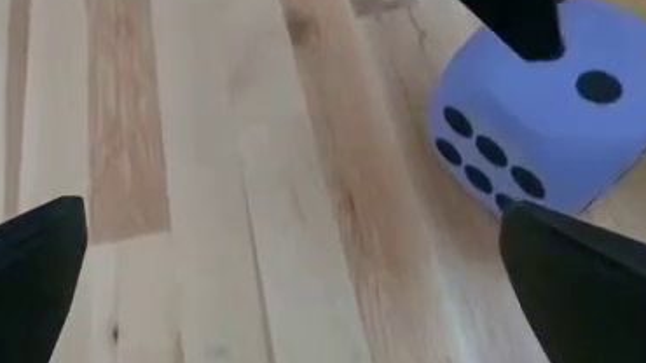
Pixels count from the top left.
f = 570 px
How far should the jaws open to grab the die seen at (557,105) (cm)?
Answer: 10.3
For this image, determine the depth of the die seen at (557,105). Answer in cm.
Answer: 22.2
